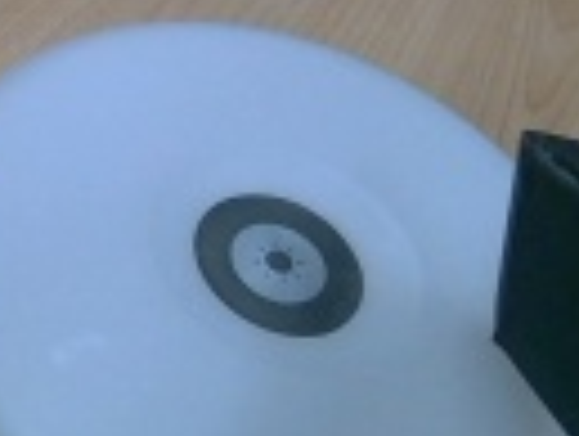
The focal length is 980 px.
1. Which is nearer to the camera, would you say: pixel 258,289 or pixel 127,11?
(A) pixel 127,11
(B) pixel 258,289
B
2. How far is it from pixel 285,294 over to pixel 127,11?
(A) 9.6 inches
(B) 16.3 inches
A
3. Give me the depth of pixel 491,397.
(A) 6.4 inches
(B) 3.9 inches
B
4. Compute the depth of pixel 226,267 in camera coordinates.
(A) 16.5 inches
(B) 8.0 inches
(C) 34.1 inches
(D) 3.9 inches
D
